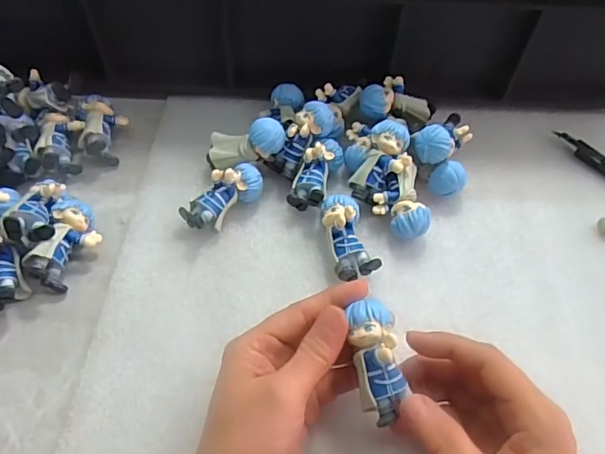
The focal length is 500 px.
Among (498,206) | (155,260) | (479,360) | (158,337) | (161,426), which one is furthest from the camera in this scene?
(498,206)

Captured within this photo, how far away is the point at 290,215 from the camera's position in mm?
370

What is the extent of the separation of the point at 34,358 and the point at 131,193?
0.14m

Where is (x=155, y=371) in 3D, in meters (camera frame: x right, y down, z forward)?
(-0.088, 0.086, 0.299)

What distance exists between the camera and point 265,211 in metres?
0.37

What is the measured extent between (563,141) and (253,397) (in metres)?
0.34

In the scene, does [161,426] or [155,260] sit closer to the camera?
[161,426]

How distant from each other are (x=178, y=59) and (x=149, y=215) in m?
0.16

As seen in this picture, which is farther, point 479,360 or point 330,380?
point 330,380

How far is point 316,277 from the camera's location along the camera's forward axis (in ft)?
1.12

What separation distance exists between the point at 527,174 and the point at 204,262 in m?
0.26

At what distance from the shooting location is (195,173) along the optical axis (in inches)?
15.34

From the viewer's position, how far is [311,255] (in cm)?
35.1

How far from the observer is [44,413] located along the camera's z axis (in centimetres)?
28.6

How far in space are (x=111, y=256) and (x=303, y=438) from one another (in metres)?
0.18

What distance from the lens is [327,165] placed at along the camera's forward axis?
37.6 centimetres

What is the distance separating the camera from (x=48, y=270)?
0.32m

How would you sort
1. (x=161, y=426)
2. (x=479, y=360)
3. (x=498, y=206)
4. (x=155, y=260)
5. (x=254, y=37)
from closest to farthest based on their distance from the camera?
(x=479, y=360) < (x=161, y=426) < (x=155, y=260) < (x=498, y=206) < (x=254, y=37)

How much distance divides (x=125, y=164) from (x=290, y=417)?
10.11 inches

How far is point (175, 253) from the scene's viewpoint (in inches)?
13.73

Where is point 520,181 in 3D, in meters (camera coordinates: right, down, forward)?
(0.173, -0.036, 0.397)

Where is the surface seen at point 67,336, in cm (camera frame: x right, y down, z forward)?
(-14.7, 6.9, 31.3)

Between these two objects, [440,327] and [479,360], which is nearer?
[479,360]
